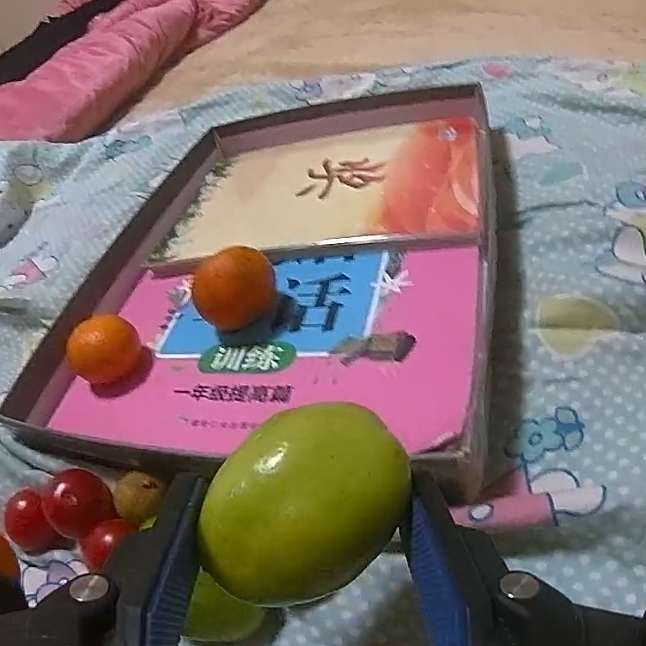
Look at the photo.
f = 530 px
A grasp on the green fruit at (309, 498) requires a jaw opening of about 0.05 m.
